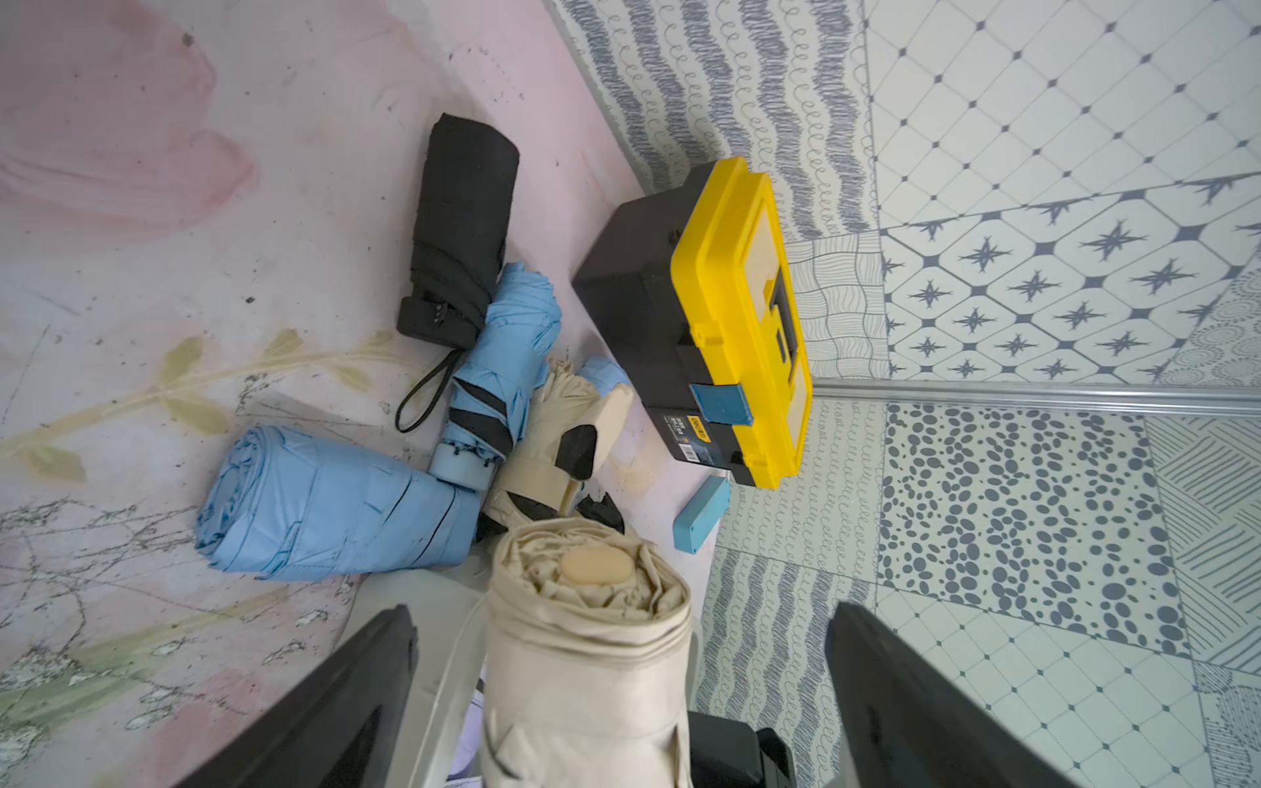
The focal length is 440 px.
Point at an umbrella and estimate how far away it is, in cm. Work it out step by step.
Position in the image: (586, 668)
Opposite edges: (486, 652), (689, 653)
Apparent size = sqrt((689 - 486)^2 + (653 - 652)^2) = 203 px
Real size: about 5.7 cm
Distance from the camera = focal length * real size / apparent size = 440 * 5.7 / 203 = 12.4 cm
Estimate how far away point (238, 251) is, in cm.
24.4
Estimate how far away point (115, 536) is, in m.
0.210
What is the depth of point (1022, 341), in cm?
66.8
